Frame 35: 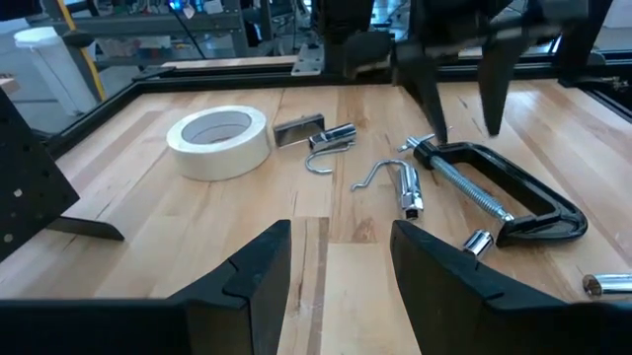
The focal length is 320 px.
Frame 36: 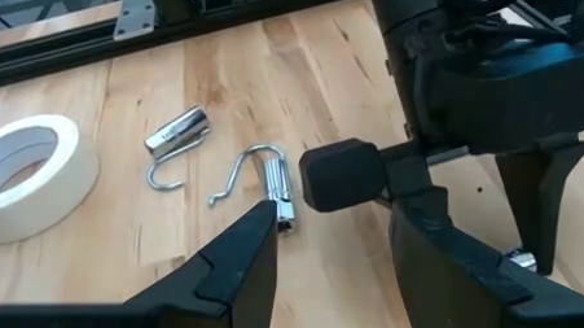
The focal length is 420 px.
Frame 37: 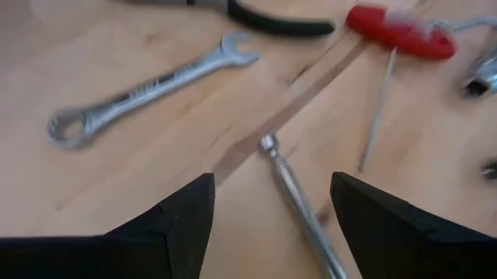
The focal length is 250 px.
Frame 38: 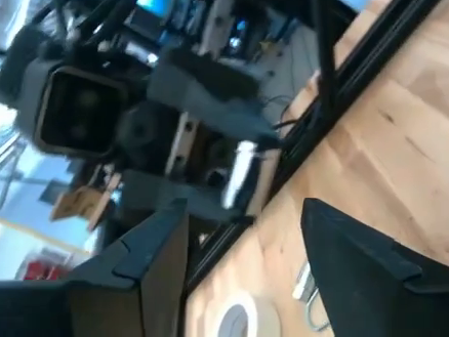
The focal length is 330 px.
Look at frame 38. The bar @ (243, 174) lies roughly 0.017m from the fingertips.
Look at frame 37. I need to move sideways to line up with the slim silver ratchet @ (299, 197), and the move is 0.014m right.
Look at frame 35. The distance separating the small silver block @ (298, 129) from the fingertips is 0.296m.
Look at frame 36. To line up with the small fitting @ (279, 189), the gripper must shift left.
